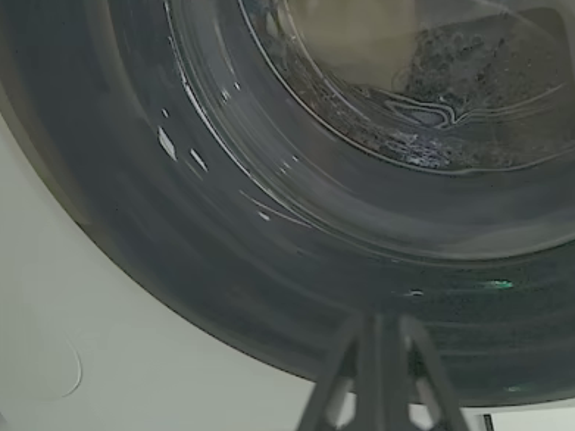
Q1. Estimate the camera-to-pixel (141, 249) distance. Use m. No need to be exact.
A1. 0.39

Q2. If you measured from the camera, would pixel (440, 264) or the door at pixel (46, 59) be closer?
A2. door at pixel (46, 59)

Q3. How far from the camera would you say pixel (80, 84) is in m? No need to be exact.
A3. 0.36

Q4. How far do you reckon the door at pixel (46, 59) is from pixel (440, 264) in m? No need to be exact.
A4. 0.24

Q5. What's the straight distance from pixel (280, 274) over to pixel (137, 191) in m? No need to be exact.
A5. 0.09

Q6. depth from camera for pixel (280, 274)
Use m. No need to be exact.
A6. 0.41

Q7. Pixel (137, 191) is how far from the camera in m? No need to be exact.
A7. 0.38

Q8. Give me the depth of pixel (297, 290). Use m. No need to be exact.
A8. 0.41

